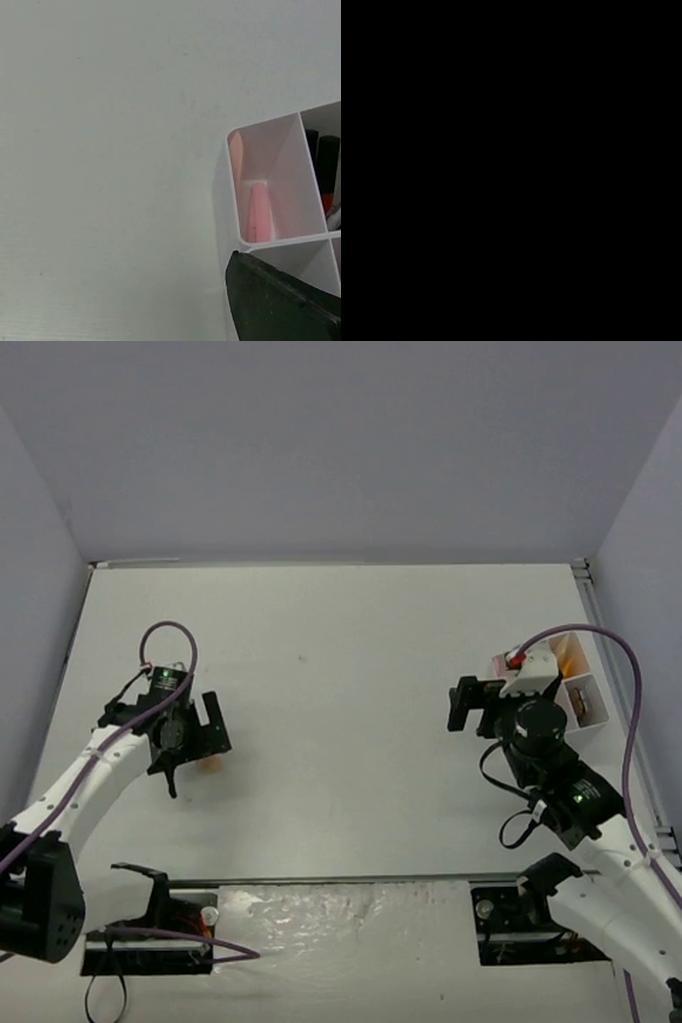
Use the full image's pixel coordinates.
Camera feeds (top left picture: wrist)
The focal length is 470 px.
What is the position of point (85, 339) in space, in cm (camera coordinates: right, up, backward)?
(-6.3, -12.6, -33.4)

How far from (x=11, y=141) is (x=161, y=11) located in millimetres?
222

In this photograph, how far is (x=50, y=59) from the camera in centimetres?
47.2

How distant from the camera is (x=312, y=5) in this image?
0.53 m

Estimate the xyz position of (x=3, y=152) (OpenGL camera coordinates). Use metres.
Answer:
(-0.153, 0.017, -0.410)

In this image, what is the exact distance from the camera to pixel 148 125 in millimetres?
438

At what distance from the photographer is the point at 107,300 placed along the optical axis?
35.1 cm

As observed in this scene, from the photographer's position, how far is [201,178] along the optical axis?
16.27 inches

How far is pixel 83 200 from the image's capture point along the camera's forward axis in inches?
15.45

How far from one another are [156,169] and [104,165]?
0.154ft

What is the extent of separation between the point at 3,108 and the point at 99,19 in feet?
0.49

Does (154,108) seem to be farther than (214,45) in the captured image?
No

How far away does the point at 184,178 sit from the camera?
412mm

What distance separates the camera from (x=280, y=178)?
0.38 meters

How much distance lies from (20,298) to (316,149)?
243 millimetres

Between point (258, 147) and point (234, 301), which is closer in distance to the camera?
point (234, 301)

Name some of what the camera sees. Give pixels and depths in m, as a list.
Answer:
- pink stick [254, 208]: 0.393 m
- white tray [283, 178]: 0.374 m

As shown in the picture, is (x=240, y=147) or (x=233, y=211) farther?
(x=240, y=147)
